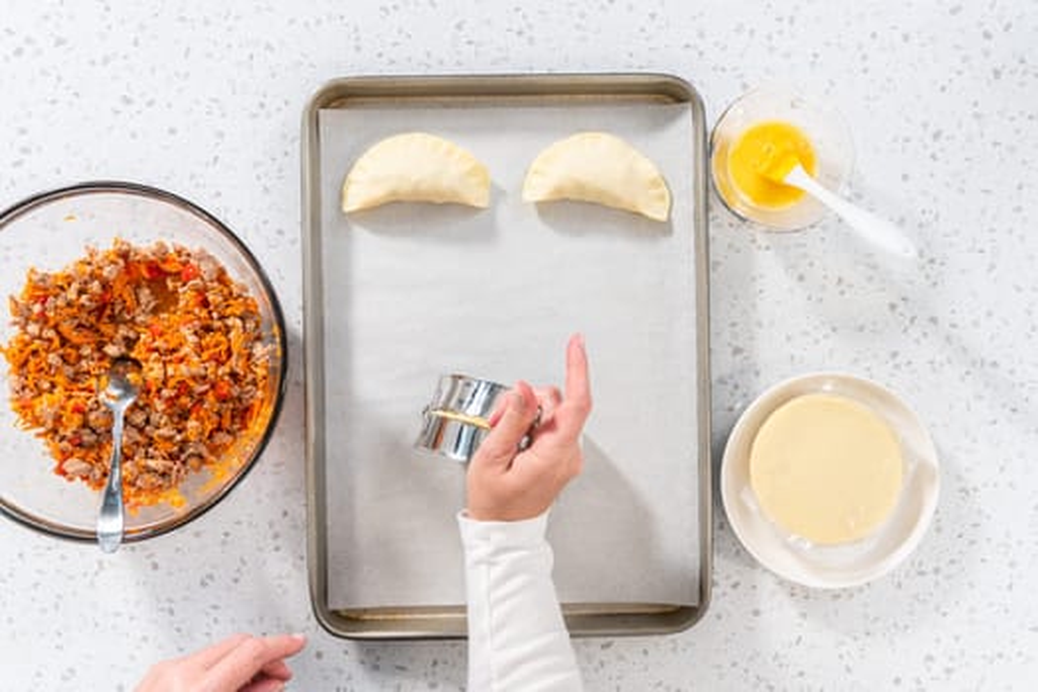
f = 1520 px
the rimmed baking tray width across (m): 0.32
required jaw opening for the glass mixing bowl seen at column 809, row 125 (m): 0.12
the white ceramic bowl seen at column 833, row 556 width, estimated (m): 0.18
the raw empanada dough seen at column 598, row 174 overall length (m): 0.11
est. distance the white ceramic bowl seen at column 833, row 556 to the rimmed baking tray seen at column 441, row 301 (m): 0.38
